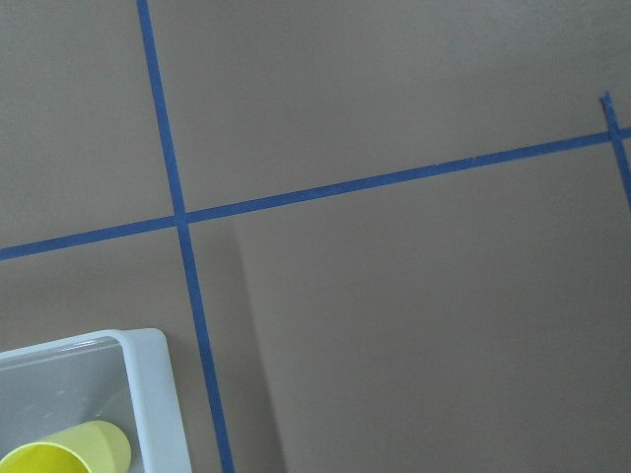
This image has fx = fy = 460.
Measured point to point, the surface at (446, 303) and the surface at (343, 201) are one hundred twenty-six millimetres apart.
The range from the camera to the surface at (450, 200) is four hundred seven millimetres.
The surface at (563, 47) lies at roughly four hundred nineteen millimetres from the camera.
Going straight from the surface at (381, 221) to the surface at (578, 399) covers two hundred twenty-nine millimetres.
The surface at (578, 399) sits three hundred ninety-four millimetres from the camera.
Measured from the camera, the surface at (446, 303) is four hundred millimetres away.
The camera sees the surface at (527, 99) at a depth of four hundred fifteen millimetres.
